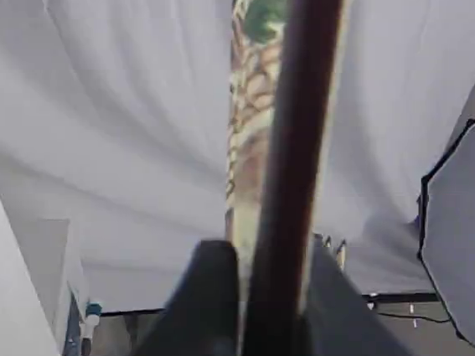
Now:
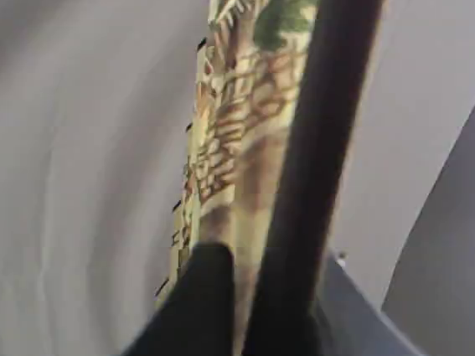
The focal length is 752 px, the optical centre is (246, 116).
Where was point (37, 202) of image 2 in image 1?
out of view
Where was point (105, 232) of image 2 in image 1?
out of view
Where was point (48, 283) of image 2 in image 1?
[179, 0]
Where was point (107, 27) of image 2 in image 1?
out of view
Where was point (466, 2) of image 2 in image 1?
out of view
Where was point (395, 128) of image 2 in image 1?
out of view
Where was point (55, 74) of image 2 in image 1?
out of view
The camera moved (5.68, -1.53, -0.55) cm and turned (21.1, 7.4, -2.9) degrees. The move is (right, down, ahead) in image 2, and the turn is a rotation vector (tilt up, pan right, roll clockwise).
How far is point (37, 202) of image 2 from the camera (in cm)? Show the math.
Same point in image 1: out of view, so can't triangulate
Depth by eye: about 137.3 cm
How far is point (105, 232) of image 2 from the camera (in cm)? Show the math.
Same point in image 1: out of view, so can't triangulate
Depth by eye: about 143.5 cm
